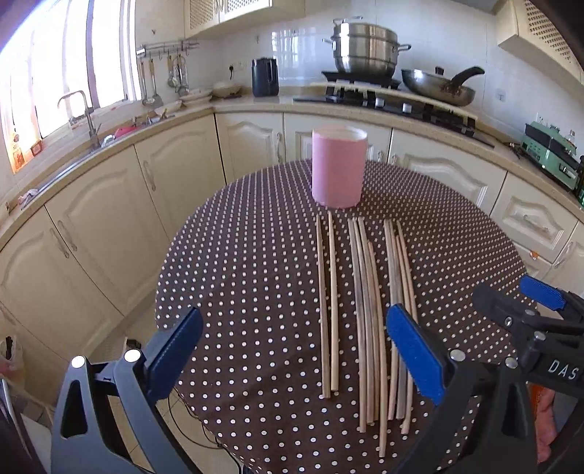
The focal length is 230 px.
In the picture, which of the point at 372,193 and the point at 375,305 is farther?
the point at 372,193

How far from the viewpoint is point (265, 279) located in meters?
0.243

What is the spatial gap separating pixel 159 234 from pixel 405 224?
39.09 inches

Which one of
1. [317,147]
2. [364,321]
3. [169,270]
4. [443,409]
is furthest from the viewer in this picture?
[317,147]

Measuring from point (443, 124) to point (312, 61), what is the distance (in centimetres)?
91.0

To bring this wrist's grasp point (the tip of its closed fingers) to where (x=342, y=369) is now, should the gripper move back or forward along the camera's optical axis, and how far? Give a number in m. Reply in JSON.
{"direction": "forward", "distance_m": 0.035}

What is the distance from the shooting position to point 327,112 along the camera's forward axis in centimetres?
66.0

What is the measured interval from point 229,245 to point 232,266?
0.122ft

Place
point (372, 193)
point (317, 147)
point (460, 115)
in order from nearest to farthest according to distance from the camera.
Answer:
point (317, 147)
point (372, 193)
point (460, 115)

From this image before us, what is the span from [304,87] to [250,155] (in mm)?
654

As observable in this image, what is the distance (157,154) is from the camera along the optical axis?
75.3cm

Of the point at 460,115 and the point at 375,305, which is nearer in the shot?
the point at 375,305

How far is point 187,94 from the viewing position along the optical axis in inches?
44.37

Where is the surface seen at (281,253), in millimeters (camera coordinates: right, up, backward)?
(-16, -11, -270)

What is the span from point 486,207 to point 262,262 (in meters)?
0.740

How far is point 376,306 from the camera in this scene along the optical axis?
0.207m

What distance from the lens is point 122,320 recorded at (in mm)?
818

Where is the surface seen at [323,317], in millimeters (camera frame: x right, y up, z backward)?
(28, -69, -201)

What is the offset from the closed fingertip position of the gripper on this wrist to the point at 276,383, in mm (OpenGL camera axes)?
(-14, -80, -28)

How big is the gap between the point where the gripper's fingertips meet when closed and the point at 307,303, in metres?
0.091

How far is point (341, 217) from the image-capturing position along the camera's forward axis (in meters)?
0.322

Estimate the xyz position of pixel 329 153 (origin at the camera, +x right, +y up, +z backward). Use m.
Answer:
(0.048, 0.124, -0.287)

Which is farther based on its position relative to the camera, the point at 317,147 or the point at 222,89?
the point at 222,89

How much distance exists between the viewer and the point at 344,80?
0.686 metres

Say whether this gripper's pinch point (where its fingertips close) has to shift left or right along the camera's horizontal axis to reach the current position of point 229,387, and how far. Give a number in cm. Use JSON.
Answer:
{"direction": "left", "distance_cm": 5.4}

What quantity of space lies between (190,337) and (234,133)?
1.037 metres

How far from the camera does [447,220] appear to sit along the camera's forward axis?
315 mm
